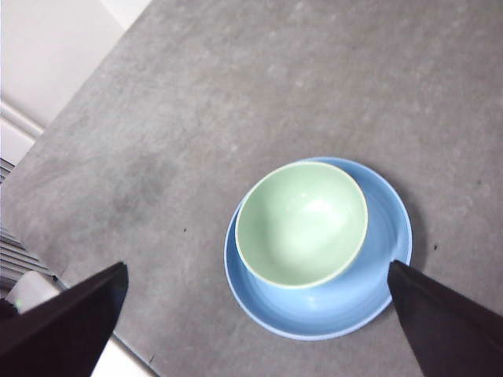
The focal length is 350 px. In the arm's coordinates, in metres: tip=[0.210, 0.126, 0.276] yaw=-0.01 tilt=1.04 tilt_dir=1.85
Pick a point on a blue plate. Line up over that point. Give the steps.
Blue plate: pixel (327, 310)
Going straight down, the gripper lands at: (382, 371)
Offset right in the picture ≈ -0.041 m
Offset up in the picture ≈ 0.053 m
Picture right, in the arm's axes = (cos(yaw), sin(yaw)) = (cos(-0.01), sin(-0.01)) = (1.000, -0.010)
Picture up, in the arm's axes = (-sin(yaw), cos(yaw)) = (0.010, 1.000)
Move = offset right × picture right + offset up × picture up = -0.041 × (1.000, -0.010) + 0.053 × (0.010, 1.000) = (-0.040, 0.053) m
Goal = tip + move = (0.210, 0.126) + (-0.040, 0.053) = (0.170, 0.179) m
Length of the move = √((-0.040)² + 0.053²) = 0.066 m
Lined up to begin with (within 0.02 m)? 0.066 ≥ 0.02, so no
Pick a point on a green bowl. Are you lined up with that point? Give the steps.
Green bowl: pixel (302, 217)
Going straight down, the gripper lands at: (382, 371)
Offset right in the picture ≈ -0.056 m
Offset up in the picture ≈ 0.156 m
Picture right, in the arm's axes = (cos(yaw), sin(yaw)) = (cos(-0.01), sin(-0.01)) = (1.000, -0.010)
Picture up, in the arm's axes = (-sin(yaw), cos(yaw)) = (0.010, 1.000)
Move = offset right × picture right + offset up × picture up = -0.056 × (1.000, -0.010) + 0.156 × (0.010, 1.000) = (-0.054, 0.157) m
Goal = tip + move = (0.210, 0.126) + (-0.054, 0.157) = (0.156, 0.283) m
Length of the move = √((-0.054)² + 0.157²) = 0.166 m
Lined up (within 0.02 m)? 0.166 ≥ 0.02, so no
